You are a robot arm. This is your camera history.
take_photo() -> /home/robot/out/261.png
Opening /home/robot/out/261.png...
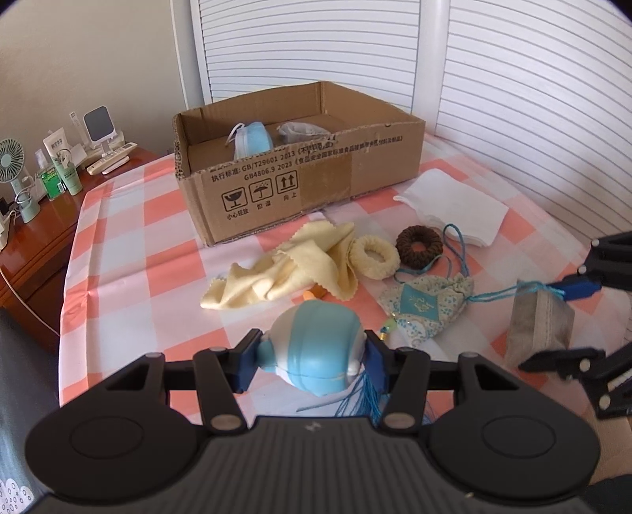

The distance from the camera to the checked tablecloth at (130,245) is 28 cm.
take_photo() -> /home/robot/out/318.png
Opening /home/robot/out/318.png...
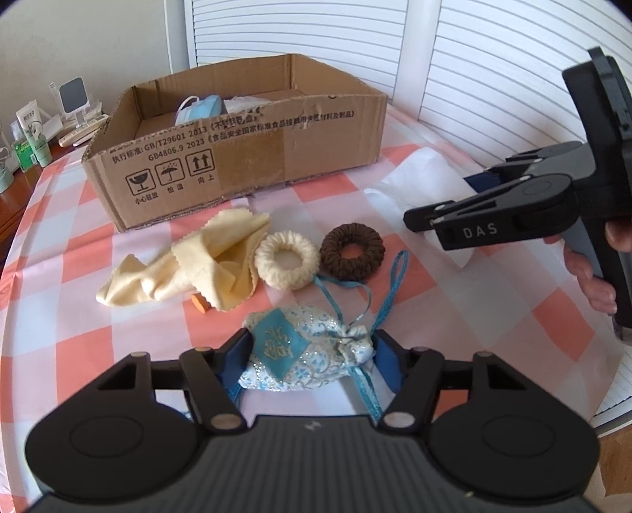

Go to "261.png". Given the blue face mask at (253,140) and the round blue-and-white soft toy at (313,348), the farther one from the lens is the blue face mask.
